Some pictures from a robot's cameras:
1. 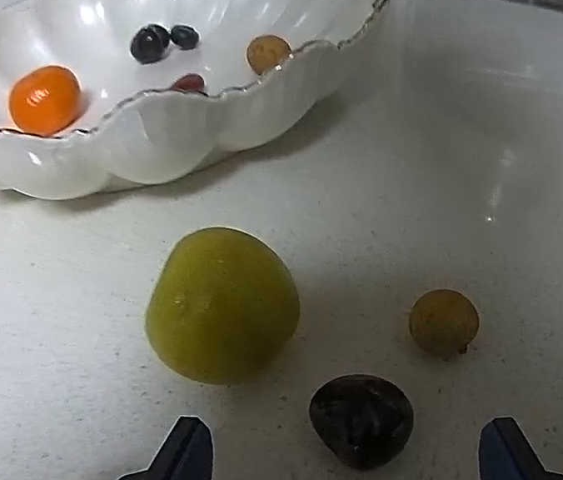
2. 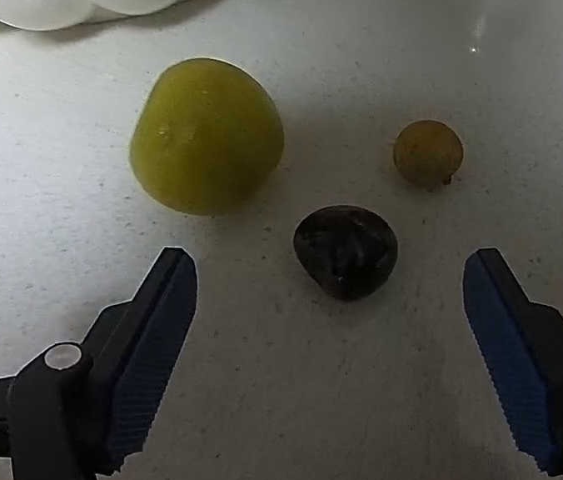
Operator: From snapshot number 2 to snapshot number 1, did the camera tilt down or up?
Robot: up
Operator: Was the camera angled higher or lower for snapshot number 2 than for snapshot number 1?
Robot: lower
